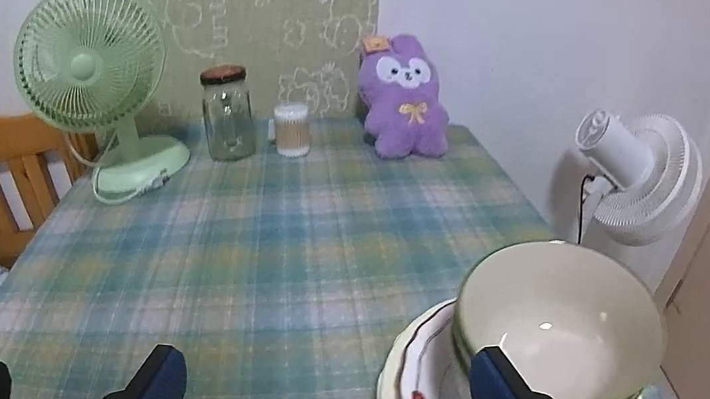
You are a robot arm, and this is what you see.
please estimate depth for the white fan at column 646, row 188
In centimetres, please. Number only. 59.6
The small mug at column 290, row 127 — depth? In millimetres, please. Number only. 607
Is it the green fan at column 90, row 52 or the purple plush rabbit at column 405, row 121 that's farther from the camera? purple plush rabbit
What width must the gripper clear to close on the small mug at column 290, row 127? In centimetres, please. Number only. 6.5
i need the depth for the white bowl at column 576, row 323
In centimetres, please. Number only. 22.8
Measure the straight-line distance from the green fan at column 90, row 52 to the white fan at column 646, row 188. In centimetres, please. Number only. 92.0
